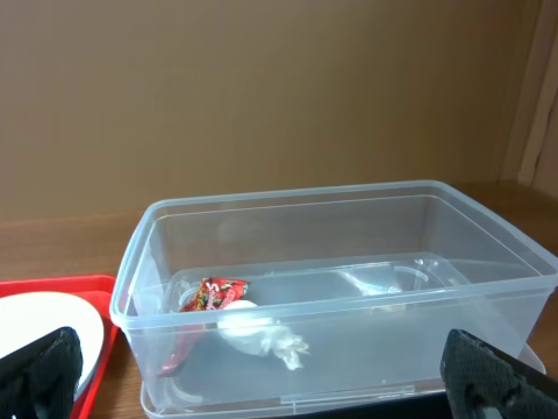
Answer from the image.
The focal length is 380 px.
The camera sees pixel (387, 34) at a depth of 55 centimeters.
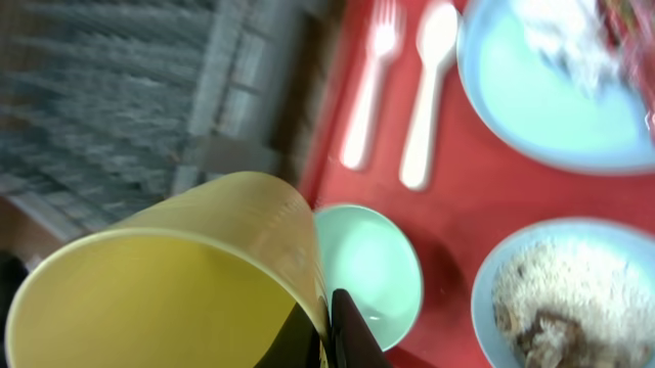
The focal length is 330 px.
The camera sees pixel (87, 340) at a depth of 9 centimeters.
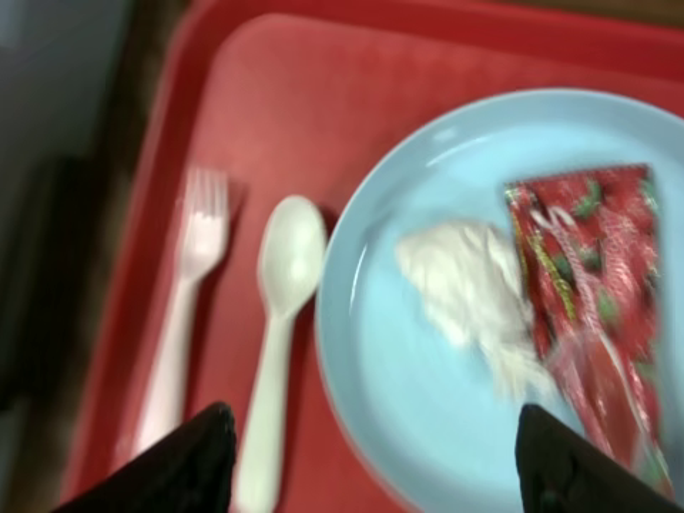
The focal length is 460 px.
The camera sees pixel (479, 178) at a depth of 20 centimeters.
